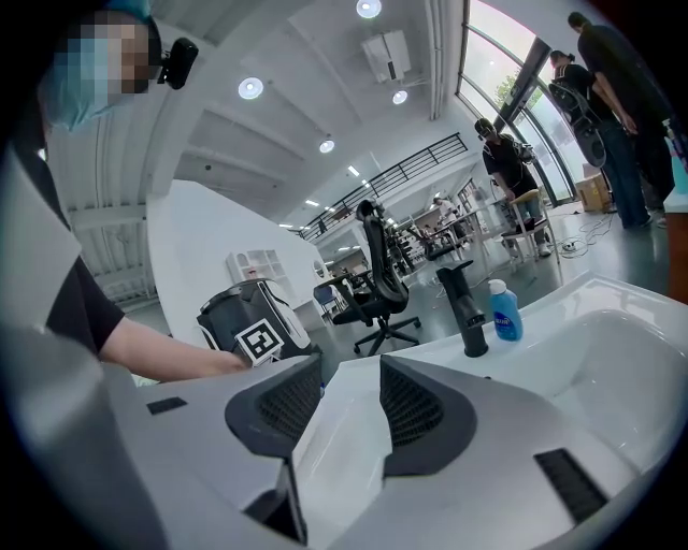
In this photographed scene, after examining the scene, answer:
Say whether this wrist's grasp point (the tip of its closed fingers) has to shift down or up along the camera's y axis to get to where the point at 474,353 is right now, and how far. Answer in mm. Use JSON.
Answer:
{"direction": "down", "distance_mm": 92}

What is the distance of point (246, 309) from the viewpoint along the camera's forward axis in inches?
46.16

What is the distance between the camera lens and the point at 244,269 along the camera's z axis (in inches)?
94.78

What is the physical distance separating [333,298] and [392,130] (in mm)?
6184

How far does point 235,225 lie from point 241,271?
1129mm

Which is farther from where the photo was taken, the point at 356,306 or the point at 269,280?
the point at 269,280

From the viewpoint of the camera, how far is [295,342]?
141.7 cm

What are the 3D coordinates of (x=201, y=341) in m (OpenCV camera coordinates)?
(-1.275, 0.566, 1.077)

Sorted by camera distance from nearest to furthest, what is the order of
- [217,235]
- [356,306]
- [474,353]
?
[474,353]
[356,306]
[217,235]

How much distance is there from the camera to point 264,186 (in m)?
5.582

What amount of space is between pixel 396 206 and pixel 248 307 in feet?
19.087

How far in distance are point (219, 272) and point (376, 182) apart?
18.491 feet

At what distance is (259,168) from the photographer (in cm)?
477.8

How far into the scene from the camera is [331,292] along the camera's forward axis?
3.807m

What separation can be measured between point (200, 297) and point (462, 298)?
2.672 m

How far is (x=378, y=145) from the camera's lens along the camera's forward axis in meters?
4.924

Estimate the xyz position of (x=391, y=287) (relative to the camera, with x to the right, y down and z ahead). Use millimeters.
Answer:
(312, 77, 1117)

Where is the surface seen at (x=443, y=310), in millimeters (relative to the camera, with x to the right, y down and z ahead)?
(940, 339, 1439)

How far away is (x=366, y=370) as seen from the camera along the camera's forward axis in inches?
14.94

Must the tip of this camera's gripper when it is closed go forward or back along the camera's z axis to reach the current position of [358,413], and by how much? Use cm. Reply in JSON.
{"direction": "forward", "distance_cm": 14.9}

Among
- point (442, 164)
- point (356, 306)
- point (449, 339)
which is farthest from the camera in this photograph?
point (442, 164)

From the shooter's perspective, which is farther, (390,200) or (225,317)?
(390,200)

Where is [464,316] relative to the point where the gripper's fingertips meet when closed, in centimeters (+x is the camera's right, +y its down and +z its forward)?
(16.4, 0.1, 8.0)

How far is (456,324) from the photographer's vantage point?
1.121 meters

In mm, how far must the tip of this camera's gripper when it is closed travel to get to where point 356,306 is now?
1002

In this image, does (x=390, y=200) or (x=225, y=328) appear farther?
(x=390, y=200)

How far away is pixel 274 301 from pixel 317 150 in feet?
20.016
